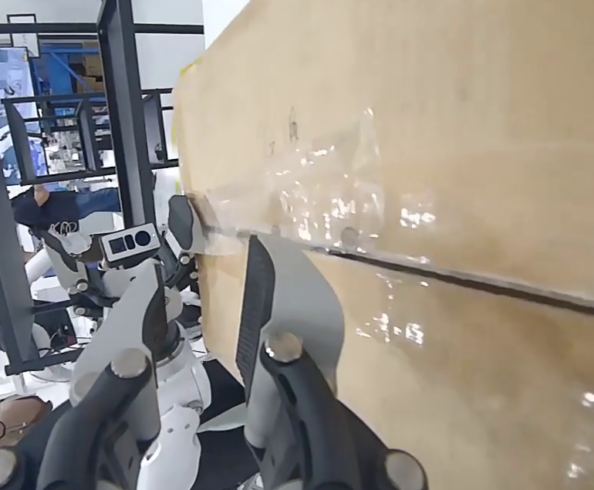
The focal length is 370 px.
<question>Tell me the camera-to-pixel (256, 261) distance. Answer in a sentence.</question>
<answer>The distance from the camera to pixel (256, 261) is 11.1cm.</answer>
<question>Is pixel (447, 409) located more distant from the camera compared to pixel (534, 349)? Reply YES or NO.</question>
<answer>YES</answer>
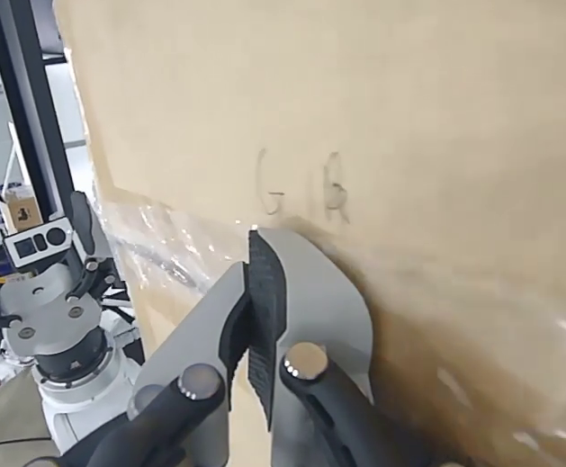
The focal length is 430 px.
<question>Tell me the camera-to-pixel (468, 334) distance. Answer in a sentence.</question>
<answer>The distance from the camera to pixel (468, 334) is 8.2cm.</answer>
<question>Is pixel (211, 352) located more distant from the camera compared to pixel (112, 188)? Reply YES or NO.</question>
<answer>NO</answer>
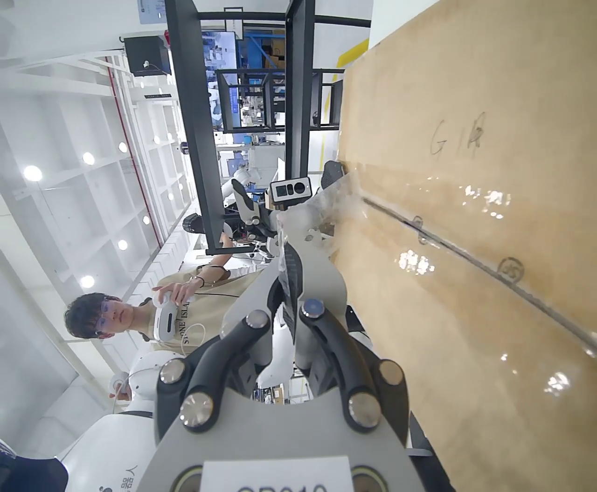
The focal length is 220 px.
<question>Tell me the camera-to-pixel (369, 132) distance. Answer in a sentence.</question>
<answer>The distance from the camera to pixel (369, 132) is 18.4cm.</answer>
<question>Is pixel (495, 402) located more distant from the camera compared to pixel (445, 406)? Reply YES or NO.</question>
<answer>NO</answer>
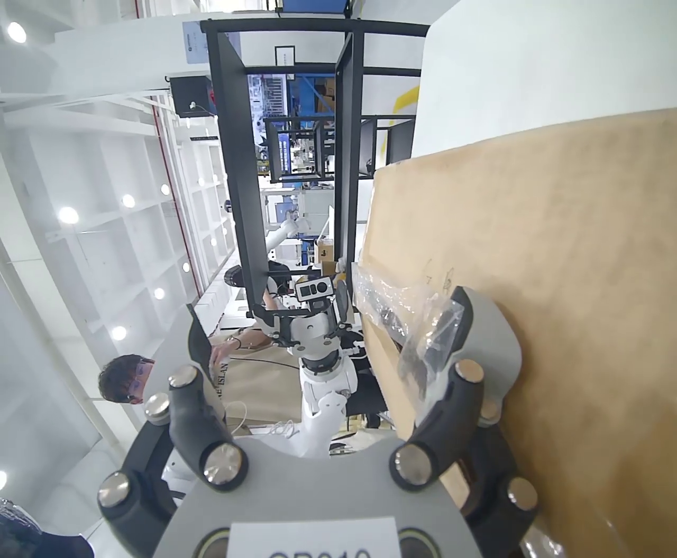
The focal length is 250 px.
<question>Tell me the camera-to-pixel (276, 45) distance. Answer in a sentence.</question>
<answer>The distance from the camera to pixel (276, 45) is 288.8cm.</answer>
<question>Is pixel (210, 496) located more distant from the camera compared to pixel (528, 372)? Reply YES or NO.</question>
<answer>NO</answer>
